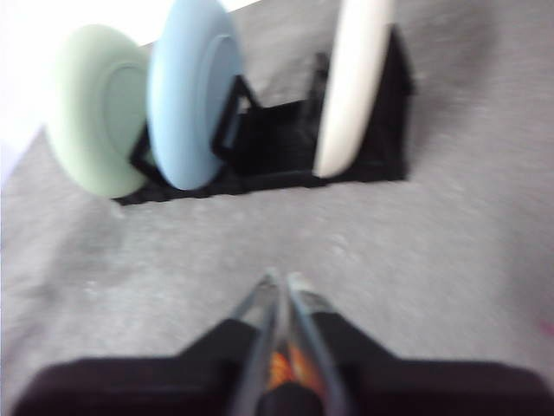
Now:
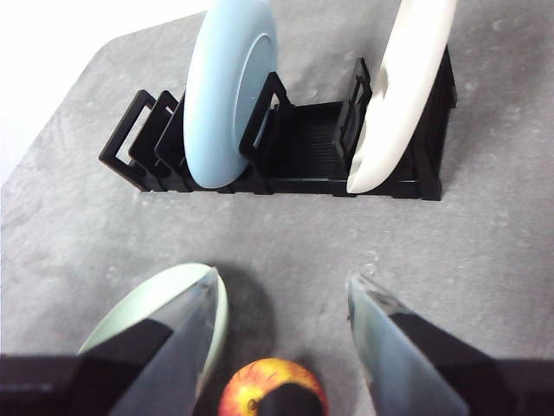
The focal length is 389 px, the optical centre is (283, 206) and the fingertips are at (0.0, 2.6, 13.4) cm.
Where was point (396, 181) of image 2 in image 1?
[362, 167]
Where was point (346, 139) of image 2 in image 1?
[312, 130]
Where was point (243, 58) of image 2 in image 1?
[203, 57]
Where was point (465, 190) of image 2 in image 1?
[423, 169]
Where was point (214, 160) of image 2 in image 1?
[183, 158]
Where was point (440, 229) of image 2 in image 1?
[402, 207]
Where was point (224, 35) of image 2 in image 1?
[182, 34]
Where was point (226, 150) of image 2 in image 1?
[196, 150]
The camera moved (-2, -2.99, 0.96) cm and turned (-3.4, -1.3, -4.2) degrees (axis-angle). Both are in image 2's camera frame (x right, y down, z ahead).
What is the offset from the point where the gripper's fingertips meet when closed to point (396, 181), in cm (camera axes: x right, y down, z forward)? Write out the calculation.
In image 1: (362, 167)
Lens distortion: small
Without the rotation = (362, 167) rotated by (3.4, 1.3, 4.2) degrees = (375, 150)
Parallax in y = 150 − 181 = -31 px
Pixels from centre = 150 − 206 = -56 px
Depth = (focal length × move down − pixels from centre × move ahead) ÷ parallax = (389 × (-2.99) − (-56) × 0.96) ÷ (-31) = (-1163.11 − (-53.76)) ÷ (-31) = -1109.35 ÷ (-31) = 35.8 cm
Right of the camera = (x − centre x) × depth ÷ focal length = (396 − 283) × 35.8 ÷ 389 = 10.4 cm
Down from the camera = (y − centre y) × depth ÷ focal length = (181 − 206) × 35.8 ÷ 389 = -2.3 cm
Offset = (right, down, depth) − fingertips = (10.4, -2.3, 35.8) − (0.0, 2.6, 13.4) = (10.4, -4.9, 22.4) cm
Would the fingertips close on that exact spot? no
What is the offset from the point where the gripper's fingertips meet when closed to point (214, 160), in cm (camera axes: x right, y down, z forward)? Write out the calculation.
In image 1: (183, 158)
Lens distortion: small
Without the rotation = (183, 158) rotated by (3.4, 1.3, 4.2) degrees = (196, 128)
Parallax in y = 128 − 160 = -32 px
Pixels from centre = 128 − 206 = -78 px
Depth = (focal length × move down − pixels from centre × move ahead) ÷ parallax = (389 × (-2.99) − (-78) × 0.96) ÷ (-32) = (-1163.11 − (-74.88)) ÷ (-32) = -1088.23 ÷ (-32) = 34.0 cm
Right of the camera = (x − centre x) × depth ÷ focal length = (214 − 283) × 34.0 ÷ 389 = -6.0 cm
Down from the camera = (y − centre y) × depth ÷ focal length = (160 − 206) × 34.0 ÷ 389 = -4.0 cm
Offset = (right, down, depth) − fingertips = (-6.0, -4.0, 34.0) − (0.0, 2.6, 13.4) = (-6.0, -6.6, 20.6) cm
Would the fingertips close on that exact spot? no
